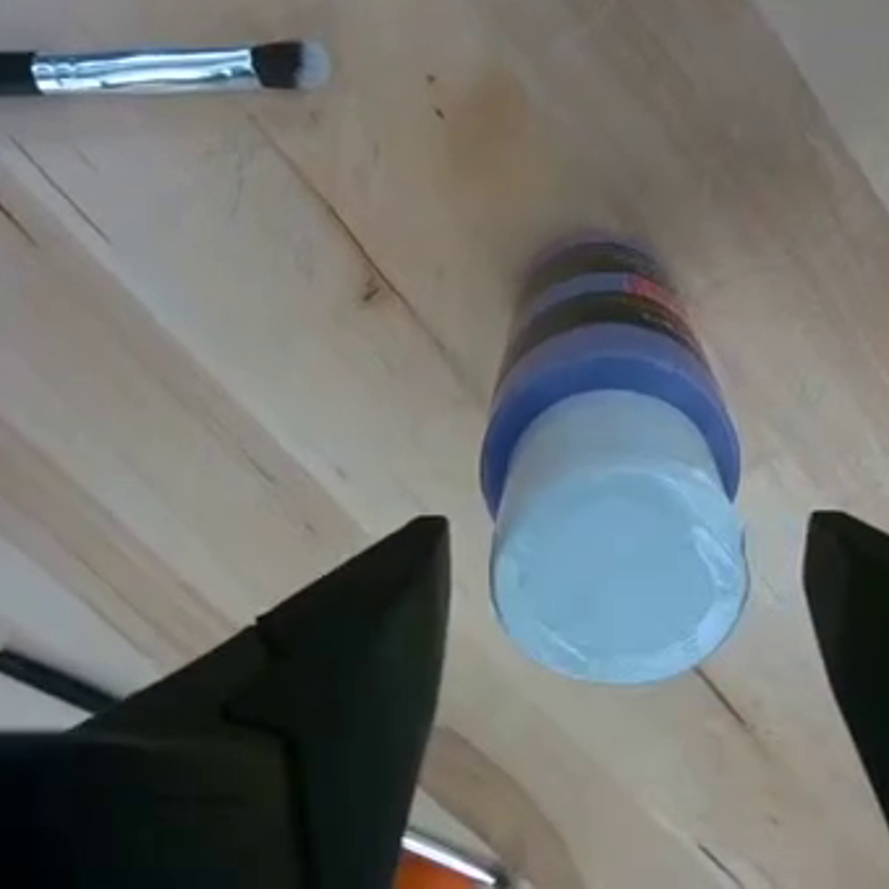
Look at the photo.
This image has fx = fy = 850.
Please give the three-axis offset from the jaws to the purple-banded paint bottle at (613,513). Answer: Left 0.6 centimetres / up 1.6 centimetres / back 1.8 centimetres.
